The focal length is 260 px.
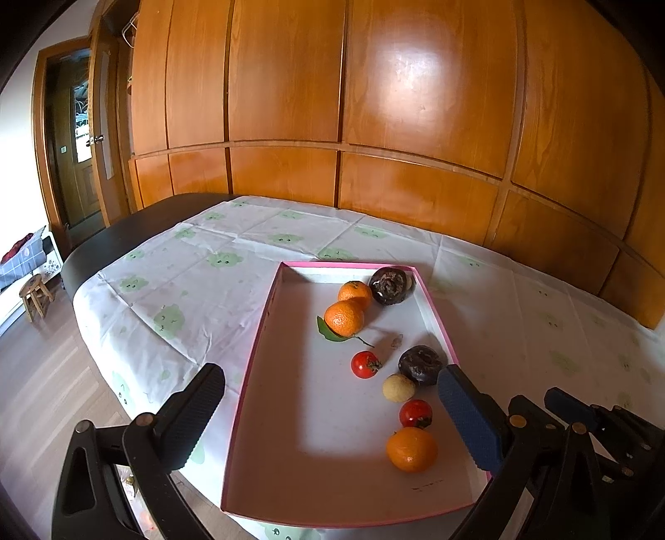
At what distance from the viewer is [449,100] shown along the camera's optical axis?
1.207 feet

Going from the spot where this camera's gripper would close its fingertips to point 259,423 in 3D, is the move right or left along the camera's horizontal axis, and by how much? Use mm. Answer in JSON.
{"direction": "left", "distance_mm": 58}

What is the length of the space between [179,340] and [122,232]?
1.648ft

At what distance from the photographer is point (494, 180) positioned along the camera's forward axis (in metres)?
0.422

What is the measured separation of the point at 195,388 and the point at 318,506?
0.442 feet

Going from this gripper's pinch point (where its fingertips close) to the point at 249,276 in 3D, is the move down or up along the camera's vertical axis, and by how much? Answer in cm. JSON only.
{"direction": "up", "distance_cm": 5.4}

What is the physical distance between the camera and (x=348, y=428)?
0.615 feet

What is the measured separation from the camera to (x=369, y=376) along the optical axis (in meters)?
0.221

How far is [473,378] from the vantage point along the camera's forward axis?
0.230 meters

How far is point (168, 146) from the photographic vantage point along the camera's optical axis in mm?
748

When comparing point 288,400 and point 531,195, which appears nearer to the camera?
point 288,400

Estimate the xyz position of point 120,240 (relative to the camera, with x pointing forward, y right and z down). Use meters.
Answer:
(0.467, -0.523, -0.121)

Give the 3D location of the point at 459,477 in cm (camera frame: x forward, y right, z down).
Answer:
(14.5, 10.4, 15.2)

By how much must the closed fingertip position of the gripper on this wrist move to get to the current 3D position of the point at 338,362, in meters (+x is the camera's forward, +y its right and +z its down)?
(0.113, 0.008, 0.037)

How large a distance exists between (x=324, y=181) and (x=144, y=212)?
1.878 ft

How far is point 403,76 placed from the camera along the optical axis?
37.7cm

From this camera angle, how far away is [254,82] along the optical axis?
19.69 inches

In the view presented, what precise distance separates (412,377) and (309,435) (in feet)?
0.336

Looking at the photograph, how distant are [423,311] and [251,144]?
0.643m

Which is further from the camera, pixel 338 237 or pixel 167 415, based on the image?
pixel 338 237

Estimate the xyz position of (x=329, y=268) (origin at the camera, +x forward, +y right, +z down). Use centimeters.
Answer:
(34.0, -0.1, -2.7)

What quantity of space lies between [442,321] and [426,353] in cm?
9.4

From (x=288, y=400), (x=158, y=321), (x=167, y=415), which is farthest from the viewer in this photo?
(x=158, y=321)

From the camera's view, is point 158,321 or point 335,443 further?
point 158,321

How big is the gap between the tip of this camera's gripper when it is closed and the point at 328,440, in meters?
0.098

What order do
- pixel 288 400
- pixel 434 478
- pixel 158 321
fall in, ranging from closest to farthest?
pixel 434 478 < pixel 288 400 < pixel 158 321

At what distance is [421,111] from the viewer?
1.345ft
